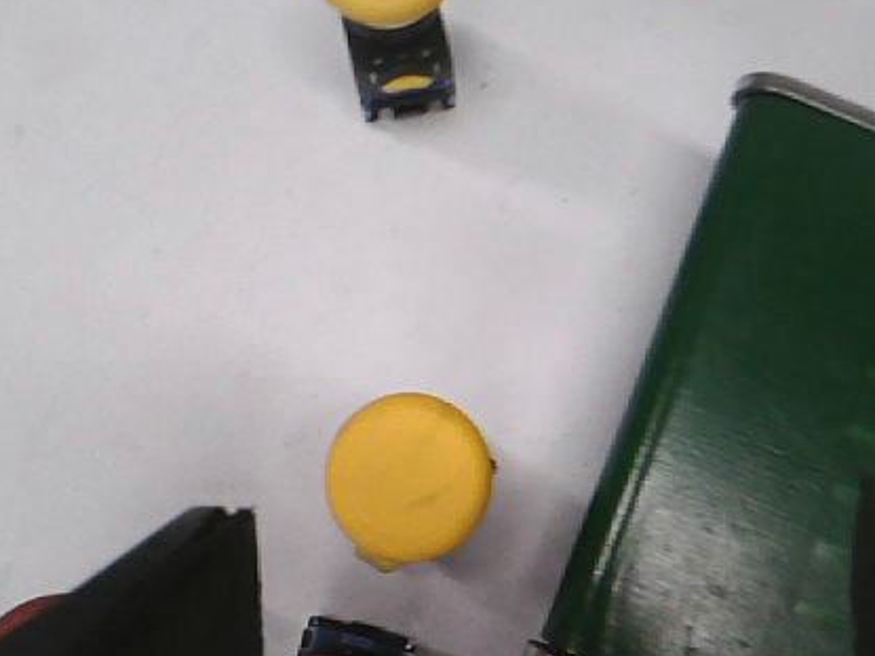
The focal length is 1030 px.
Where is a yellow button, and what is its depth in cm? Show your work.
Location: (407, 471)
Edges: (329, 504), (487, 451)
Span in pixels = sqrt((487 - 329)**2 + (504 - 451)**2) = 167 px
True span ~ 3.8 cm
Distance from the camera = focal length * true span / span in pixels = 1030 * 3.8 / 167 = 23.4 cm
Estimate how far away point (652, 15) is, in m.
0.344
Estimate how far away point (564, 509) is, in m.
0.313
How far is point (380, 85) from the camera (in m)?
0.293
